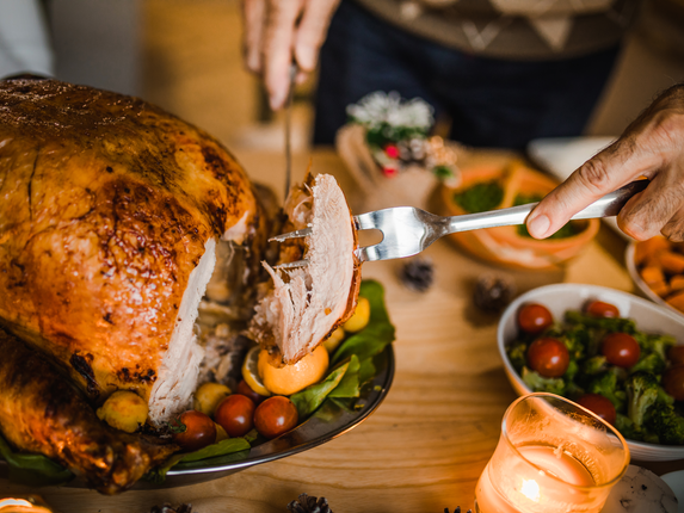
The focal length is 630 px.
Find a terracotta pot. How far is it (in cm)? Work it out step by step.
Pixel: (509, 235)
Opposite edges: (460, 167), (564, 263)
Size in pixels = sqrt((564 - 460)^2 + (263 - 167)^2) = 142 px
True size: about 14.5 cm
Depth = focal length * true size / size in pixels = 630 * 14.5 / 142 = 64.3 cm
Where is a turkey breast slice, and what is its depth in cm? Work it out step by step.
Pixel: (315, 282)
Opposite edges: (289, 363), (337, 181)
Size in pixels = sqrt((337 - 289)^2 + (363 - 181)^2) = 188 px
True size: about 12.2 cm
Depth = focal length * true size / size in pixels = 630 * 12.2 / 188 = 40.9 cm
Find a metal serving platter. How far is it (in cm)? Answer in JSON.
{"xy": [265, 451], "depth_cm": 39.3}
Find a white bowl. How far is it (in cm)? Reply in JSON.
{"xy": [628, 310], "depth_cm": 55.6}
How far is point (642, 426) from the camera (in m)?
0.456
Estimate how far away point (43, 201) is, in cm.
37.8
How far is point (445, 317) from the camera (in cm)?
60.2
